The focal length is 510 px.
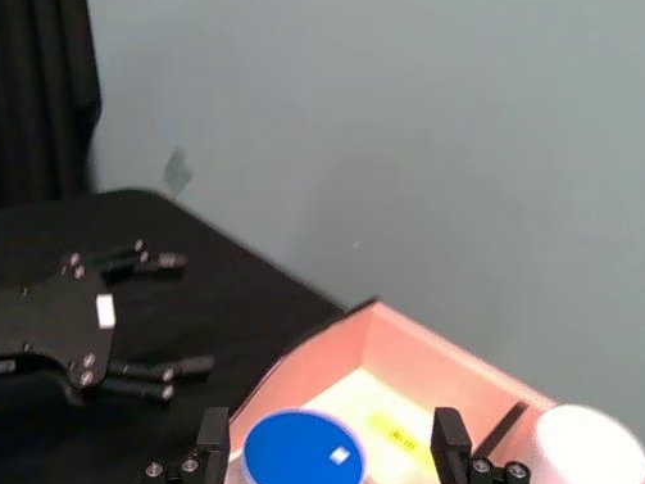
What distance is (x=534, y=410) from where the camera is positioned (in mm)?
273

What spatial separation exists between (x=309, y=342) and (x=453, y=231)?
0.232 metres

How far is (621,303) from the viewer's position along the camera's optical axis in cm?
38.9

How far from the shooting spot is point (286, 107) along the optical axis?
1.871 feet

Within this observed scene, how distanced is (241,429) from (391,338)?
0.113m

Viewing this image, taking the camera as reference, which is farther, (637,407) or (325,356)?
(637,407)

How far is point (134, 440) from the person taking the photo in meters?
0.367

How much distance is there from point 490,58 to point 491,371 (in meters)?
0.254

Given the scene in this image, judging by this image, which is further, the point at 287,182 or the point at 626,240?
the point at 287,182

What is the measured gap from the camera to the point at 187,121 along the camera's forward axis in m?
0.702

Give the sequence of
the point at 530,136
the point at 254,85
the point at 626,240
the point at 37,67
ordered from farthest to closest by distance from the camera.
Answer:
the point at 37,67, the point at 254,85, the point at 530,136, the point at 626,240

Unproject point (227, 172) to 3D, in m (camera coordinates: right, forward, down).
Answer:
(-0.126, 0.671, -0.091)

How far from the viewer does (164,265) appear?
0.327 metres

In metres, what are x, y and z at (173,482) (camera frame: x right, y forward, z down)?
(-0.042, 0.137, 0.067)

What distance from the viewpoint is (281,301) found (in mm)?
569

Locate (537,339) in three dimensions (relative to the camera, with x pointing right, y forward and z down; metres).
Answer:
(0.187, 0.439, 0.085)

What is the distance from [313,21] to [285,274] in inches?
11.31

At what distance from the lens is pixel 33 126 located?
79.7 centimetres

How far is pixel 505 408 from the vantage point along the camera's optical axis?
283mm

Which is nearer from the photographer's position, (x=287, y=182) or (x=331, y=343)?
(x=331, y=343)

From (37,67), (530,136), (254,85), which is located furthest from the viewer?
(37,67)

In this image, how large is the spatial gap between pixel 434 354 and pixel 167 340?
0.911 ft

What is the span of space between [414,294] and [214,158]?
33.4 centimetres
